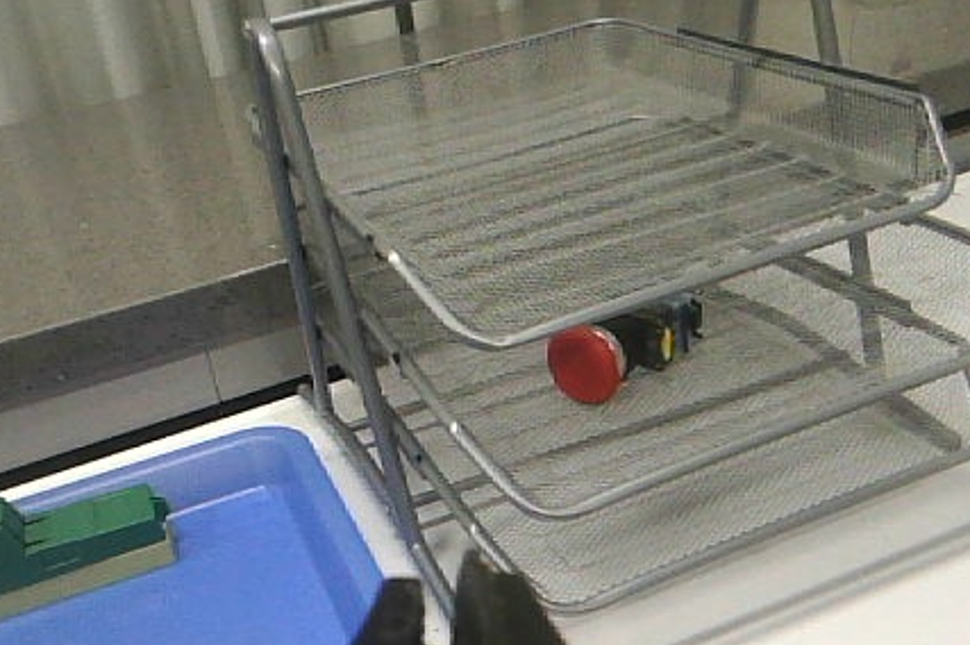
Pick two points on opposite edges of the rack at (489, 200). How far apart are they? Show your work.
Real span: about 35.2 cm
Opposite edges: (304, 340), (945, 197)
Apparent span = sqrt((945 - 304)^2 + (340 - 197)^2) = 657 px
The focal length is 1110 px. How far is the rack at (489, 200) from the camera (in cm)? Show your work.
Depth = focal length * real span / apparent span = 1110 * 35.2 / 657 = 59.5 cm
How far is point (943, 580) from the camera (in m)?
0.502
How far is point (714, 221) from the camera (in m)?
0.509
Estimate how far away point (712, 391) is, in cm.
64.5
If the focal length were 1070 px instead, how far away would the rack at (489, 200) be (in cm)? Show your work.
Depth = focal length * real span / apparent span = 1070 * 35.2 / 657 = 57.3 cm
